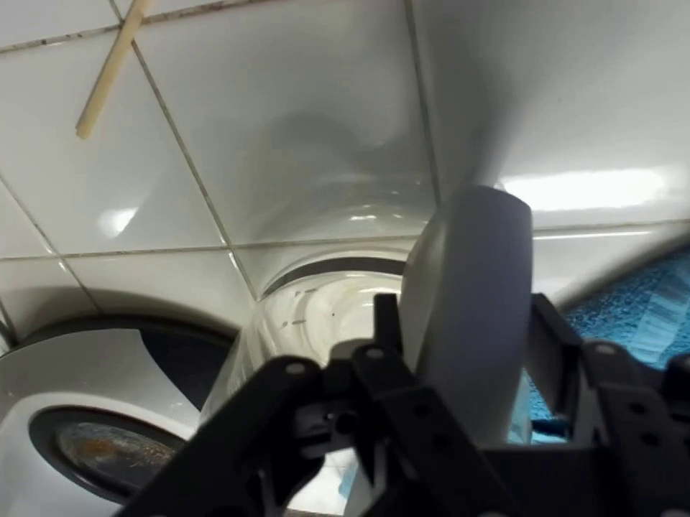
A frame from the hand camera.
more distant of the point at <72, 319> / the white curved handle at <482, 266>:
the point at <72, 319>
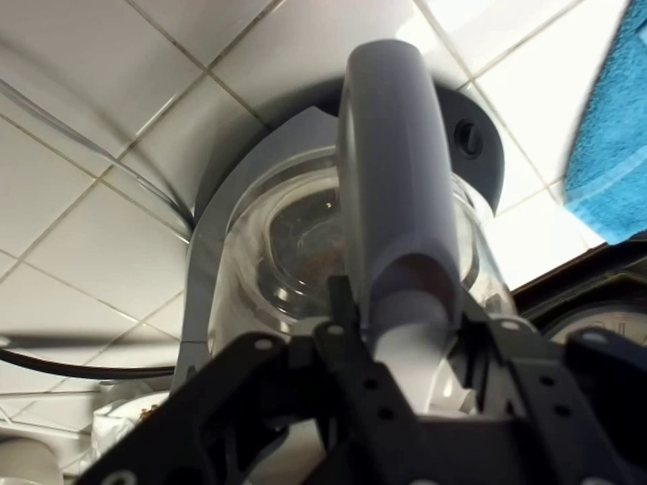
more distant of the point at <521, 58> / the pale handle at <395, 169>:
the point at <521, 58>
